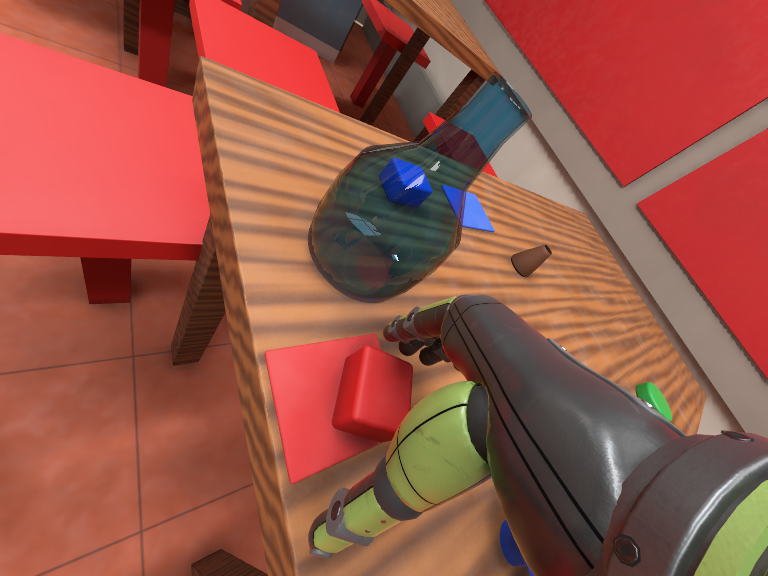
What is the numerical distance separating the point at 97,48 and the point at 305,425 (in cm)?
168.6

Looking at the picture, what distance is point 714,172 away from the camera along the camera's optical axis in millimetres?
1218

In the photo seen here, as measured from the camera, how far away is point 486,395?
0.09 metres

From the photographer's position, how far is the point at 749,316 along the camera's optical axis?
3.804 ft

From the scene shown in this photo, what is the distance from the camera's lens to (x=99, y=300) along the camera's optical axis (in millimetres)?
765

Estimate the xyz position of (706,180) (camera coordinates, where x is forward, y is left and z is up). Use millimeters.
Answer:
(1235, -1301, 434)

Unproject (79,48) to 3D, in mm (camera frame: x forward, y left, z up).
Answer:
(1085, 1080, 849)

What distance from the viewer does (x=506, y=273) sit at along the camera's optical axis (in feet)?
1.48

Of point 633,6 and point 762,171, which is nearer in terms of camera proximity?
point 762,171

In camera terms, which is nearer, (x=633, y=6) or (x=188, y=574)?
(x=188, y=574)

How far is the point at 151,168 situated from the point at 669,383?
108.8 centimetres

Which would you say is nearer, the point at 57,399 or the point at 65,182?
the point at 65,182

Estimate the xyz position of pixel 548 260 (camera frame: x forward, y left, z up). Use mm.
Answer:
(583, -313, 52)

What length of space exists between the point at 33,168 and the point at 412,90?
8.481 feet

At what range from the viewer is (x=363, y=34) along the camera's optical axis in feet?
9.43

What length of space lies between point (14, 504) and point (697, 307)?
7.005 ft

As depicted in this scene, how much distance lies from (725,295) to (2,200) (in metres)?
1.99

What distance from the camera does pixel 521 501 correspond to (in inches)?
2.65

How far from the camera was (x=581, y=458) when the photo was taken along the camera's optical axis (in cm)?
6.2

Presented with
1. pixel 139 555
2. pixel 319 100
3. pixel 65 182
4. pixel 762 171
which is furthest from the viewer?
pixel 762 171

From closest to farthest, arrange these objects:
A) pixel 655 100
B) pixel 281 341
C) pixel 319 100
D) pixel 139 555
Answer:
pixel 281 341 → pixel 139 555 → pixel 319 100 → pixel 655 100

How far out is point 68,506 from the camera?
603 mm

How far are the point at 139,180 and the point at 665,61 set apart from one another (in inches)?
77.70
